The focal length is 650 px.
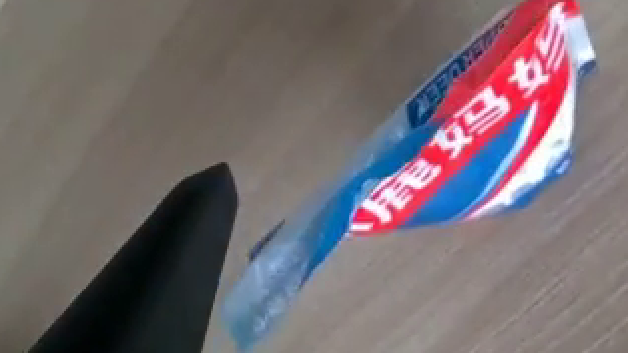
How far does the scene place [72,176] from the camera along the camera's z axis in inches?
19.27

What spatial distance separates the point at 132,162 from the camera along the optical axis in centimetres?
46.1

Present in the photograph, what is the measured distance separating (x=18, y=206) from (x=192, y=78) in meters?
0.183

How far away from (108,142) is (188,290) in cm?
38.7

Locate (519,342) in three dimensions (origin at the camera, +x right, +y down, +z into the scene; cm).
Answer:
(10.9, 8.8, 33.1)

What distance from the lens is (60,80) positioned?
1.605 ft

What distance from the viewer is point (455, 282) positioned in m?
0.348

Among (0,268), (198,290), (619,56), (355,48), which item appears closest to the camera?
(198,290)

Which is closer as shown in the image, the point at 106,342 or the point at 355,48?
the point at 106,342

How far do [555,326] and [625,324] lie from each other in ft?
0.117

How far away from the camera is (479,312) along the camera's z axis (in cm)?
34.2

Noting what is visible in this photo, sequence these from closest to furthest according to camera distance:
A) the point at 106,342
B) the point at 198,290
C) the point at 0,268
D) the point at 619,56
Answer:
the point at 106,342 < the point at 198,290 < the point at 619,56 < the point at 0,268

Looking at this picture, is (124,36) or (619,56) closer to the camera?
(619,56)

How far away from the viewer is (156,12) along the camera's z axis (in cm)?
44.3

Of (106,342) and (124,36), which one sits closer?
(106,342)

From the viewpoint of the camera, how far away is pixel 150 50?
448mm

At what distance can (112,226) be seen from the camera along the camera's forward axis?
18.61 inches

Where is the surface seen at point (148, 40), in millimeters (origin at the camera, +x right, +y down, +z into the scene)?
(-102, -86, 448)

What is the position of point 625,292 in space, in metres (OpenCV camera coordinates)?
(0.155, 0.058, 0.303)

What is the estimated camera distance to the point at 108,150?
0.471m

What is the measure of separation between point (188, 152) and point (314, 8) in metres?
0.124

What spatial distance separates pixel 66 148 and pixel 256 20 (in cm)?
17.6

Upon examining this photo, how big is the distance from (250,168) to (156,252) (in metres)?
0.313
